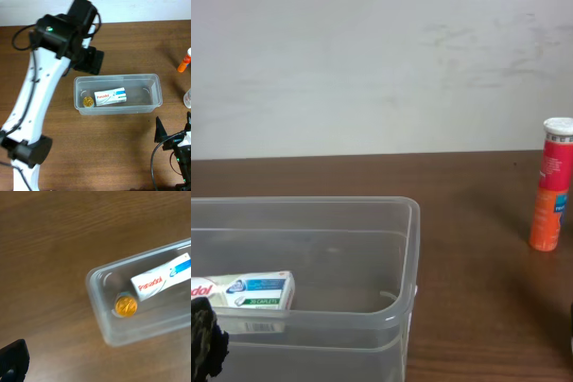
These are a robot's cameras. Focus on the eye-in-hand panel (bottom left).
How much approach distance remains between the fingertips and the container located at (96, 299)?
About 249 millimetres

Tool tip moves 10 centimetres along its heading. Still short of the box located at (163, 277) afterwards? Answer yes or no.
Yes

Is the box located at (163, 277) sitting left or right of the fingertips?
Right

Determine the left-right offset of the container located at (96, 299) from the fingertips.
35 millimetres to the left

